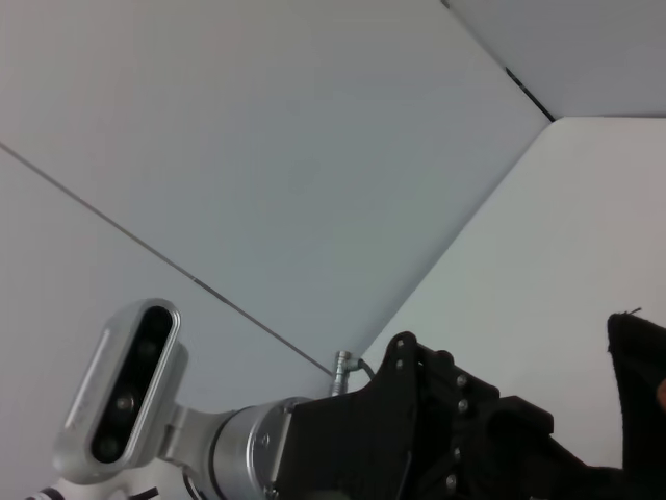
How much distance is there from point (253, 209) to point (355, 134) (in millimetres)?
138

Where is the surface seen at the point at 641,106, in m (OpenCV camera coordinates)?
(0.283, -0.136, 0.598)

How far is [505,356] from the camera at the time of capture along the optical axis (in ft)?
1.789

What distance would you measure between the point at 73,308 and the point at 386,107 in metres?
0.390

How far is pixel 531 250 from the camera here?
61.2cm

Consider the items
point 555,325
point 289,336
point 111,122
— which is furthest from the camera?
point 289,336

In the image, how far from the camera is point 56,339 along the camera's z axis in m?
0.644

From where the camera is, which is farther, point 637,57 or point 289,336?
point 289,336

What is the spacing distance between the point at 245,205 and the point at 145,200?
0.101 m

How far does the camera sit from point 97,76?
60.0cm

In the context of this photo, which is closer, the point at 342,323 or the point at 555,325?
the point at 555,325

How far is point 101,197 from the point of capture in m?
0.626

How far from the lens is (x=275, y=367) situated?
0.725 metres

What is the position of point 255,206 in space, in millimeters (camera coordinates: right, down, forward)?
(-91, -48, 675)

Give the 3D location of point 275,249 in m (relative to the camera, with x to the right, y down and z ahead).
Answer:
(-0.071, -0.003, 0.692)

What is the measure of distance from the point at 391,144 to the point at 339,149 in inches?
2.40

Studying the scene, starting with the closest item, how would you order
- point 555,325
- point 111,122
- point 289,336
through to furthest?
point 555,325, point 111,122, point 289,336

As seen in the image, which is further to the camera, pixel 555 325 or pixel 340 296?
pixel 340 296

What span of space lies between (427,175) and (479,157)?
6.7 cm

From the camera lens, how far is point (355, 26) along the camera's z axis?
0.662m

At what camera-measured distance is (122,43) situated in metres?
0.600

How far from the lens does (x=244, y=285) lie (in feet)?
2.268

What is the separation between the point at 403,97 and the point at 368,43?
6.9 centimetres
